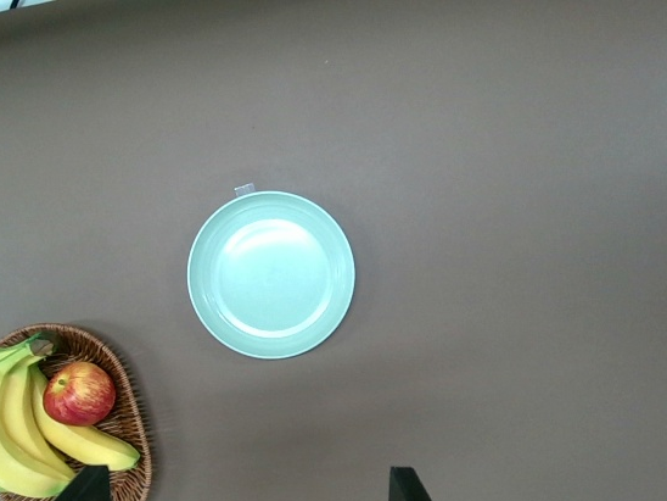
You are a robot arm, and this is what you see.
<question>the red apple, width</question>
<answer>Probably around 7.8 cm.</answer>
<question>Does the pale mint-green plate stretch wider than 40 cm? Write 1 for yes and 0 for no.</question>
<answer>0</answer>
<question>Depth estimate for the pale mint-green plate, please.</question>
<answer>Its depth is about 57.4 cm.</answer>
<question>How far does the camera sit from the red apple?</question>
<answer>53.1 cm or so.</answer>
